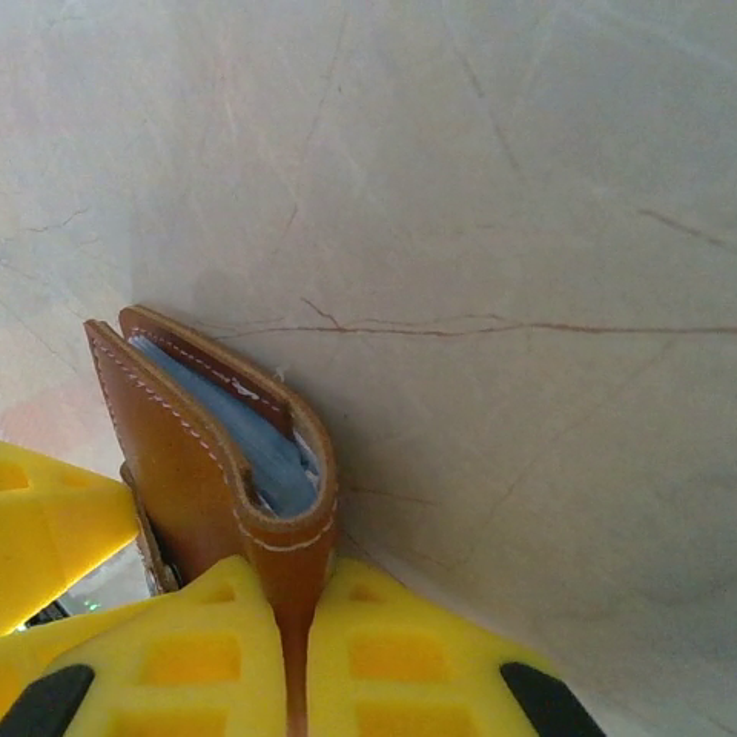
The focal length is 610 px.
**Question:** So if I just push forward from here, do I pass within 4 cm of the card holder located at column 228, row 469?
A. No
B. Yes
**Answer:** B. Yes

